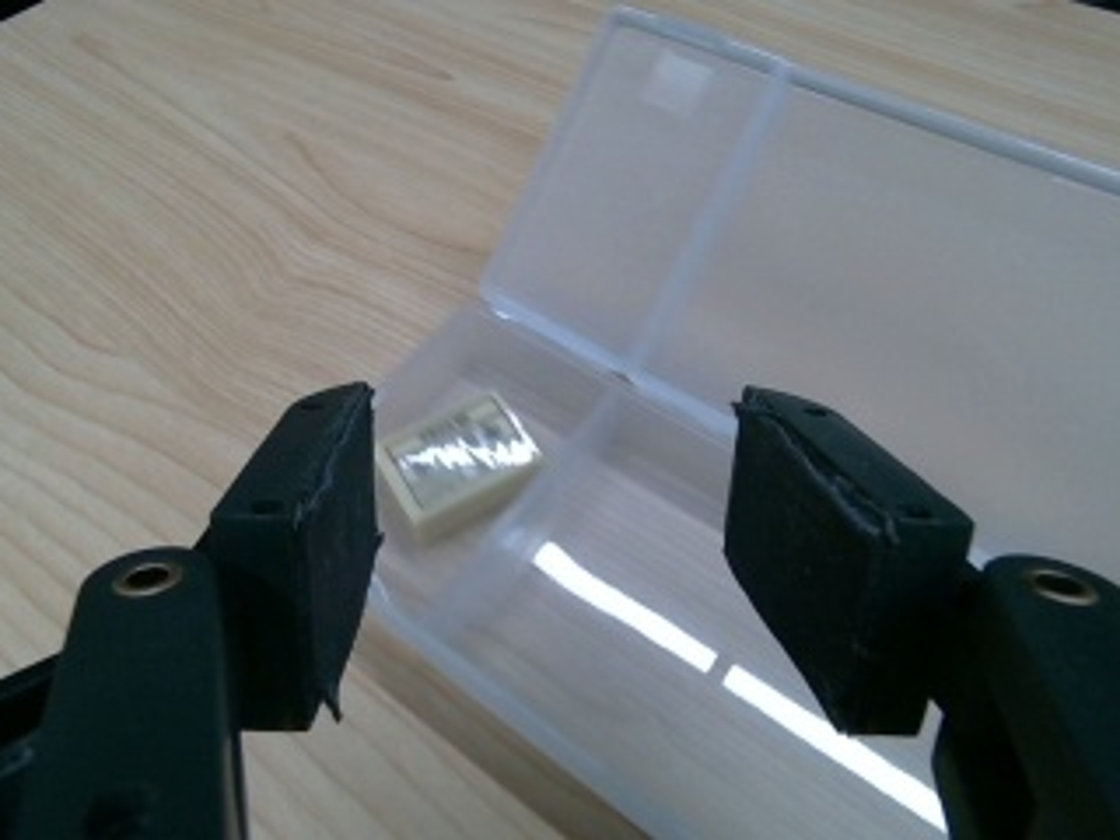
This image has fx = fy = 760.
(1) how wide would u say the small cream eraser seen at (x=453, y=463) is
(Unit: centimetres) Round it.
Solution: 3
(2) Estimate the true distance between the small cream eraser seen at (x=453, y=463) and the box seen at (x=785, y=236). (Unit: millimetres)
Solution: 88
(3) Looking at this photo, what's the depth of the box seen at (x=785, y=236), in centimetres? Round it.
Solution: 16
